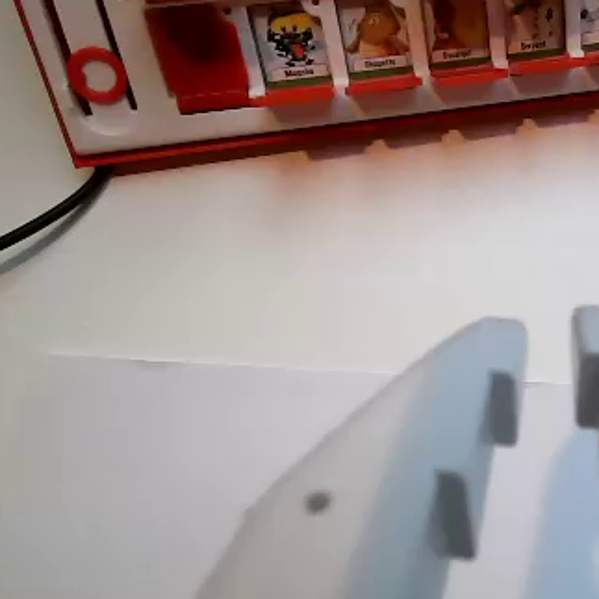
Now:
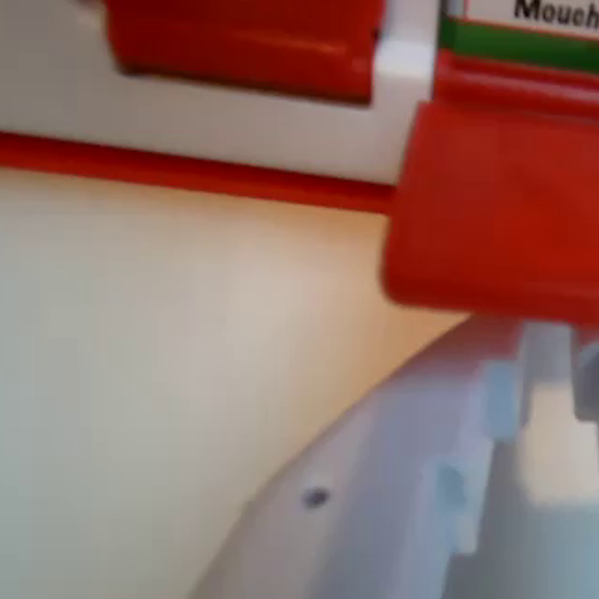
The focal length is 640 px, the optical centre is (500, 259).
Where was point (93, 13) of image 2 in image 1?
[173, 98]
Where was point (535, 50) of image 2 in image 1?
[295, 84]
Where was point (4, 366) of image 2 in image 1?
[148, 231]
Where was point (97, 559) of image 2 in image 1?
[192, 281]
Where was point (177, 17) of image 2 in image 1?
[196, 94]
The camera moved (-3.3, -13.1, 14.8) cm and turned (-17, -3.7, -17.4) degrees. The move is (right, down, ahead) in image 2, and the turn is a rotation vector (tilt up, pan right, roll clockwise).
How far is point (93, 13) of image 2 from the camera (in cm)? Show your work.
Same point in image 1: (173, 98)
Lens distortion: small
Without the rotation = (173, 98) rotated by (17, 3.7, 17.4) degrees = (278, -218)
Shift in y = -218 - 13 = -231 px
Pixels from centre = -218 - 259 = -477 px
Depth = (focal length * move down - pixels from centre * move ahead) / shift = (640 * (-13.1) - (-477) * 14.8) / (-231) = (-8384 - (-7059.6)) / (-231) = -1324.4 / (-231) = 5.7 cm
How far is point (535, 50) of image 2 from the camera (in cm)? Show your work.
Same point in image 1: (295, 84)
Lens distortion: small
Without the rotation = (295, 84) rotated by (17, 3.7, 17.4) degrees = (412, -196)
Shift in y = -196 - 50 = -246 px
Pixels from centre = -196 - 259 = -455 px
Depth = (focal length * move down - pixels from centre * move ahead) / shift = (640 * (-13.1) - (-455) * 14.8) / (-246) = (-8384 - (-6734)) / (-246) = -1650 / (-246) = 6.7 cm
